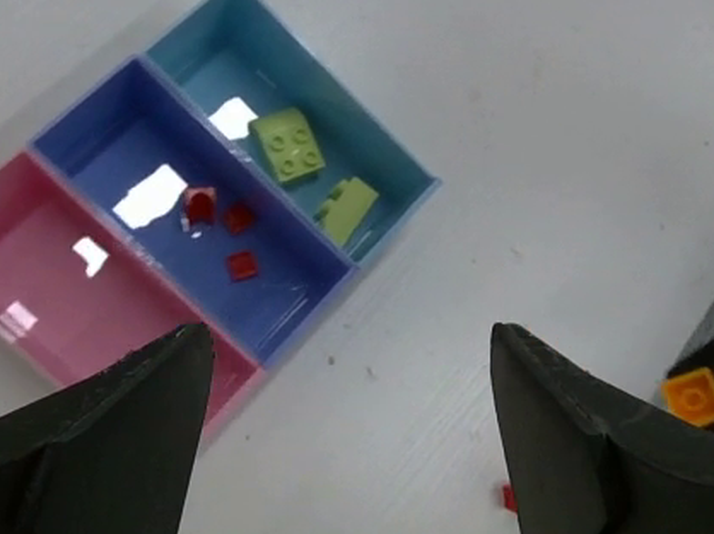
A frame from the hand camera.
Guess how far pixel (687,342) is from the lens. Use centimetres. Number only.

51.6

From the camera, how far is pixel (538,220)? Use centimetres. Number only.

49.1

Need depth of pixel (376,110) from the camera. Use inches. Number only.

18.3

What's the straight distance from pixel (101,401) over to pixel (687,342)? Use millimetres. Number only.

513

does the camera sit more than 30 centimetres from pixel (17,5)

Yes.

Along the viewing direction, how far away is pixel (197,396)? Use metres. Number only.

0.140

